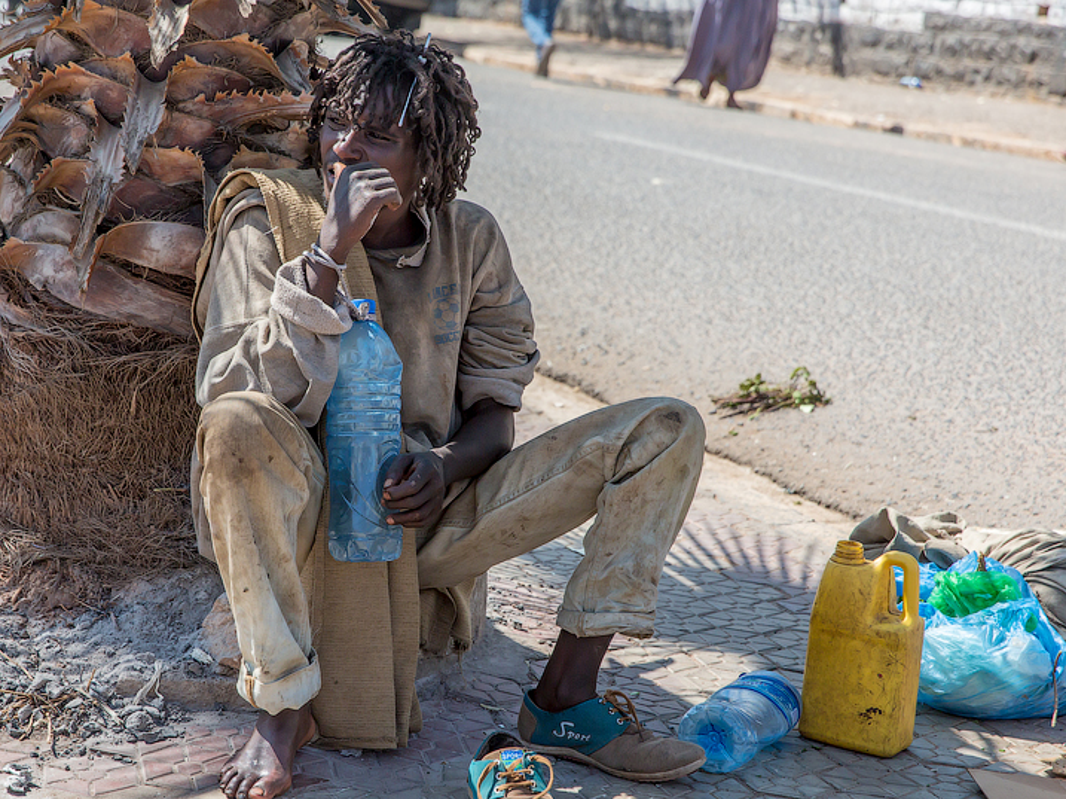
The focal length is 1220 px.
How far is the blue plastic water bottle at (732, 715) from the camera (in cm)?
250.8
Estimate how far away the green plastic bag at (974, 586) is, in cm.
294.5
